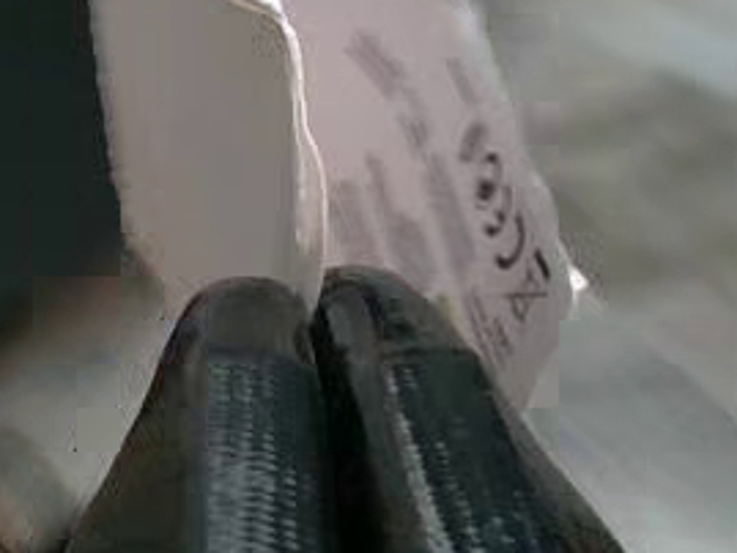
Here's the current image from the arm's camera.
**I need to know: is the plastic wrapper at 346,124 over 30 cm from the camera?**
no

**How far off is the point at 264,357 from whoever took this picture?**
around 7.3 cm

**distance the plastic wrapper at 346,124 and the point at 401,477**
around 8.8 cm

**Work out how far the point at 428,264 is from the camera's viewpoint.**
around 14.6 cm

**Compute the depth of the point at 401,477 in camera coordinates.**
around 6.6 cm

